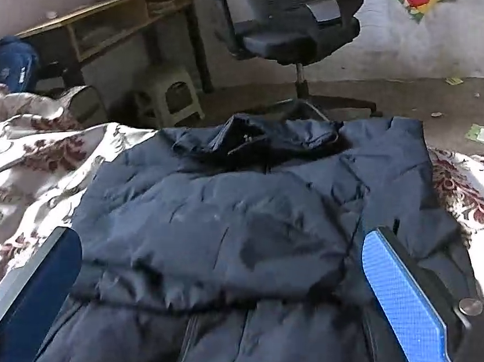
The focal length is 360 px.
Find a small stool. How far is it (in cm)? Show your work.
Pixel: (166, 95)
Edge pixels: (136, 103), (194, 87)
Apparent span = √((194 - 136)² + (103 - 87)²) = 60 px
True span ≈ 31.6 cm
Depth = focal length · true span / apparent span = 360 · 31.6 / 60 = 189.6 cm
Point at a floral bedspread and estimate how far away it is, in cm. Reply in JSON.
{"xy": [2, 186], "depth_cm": 59.0}
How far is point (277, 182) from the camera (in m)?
0.41
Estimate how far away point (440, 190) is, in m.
0.40
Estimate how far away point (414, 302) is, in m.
0.07
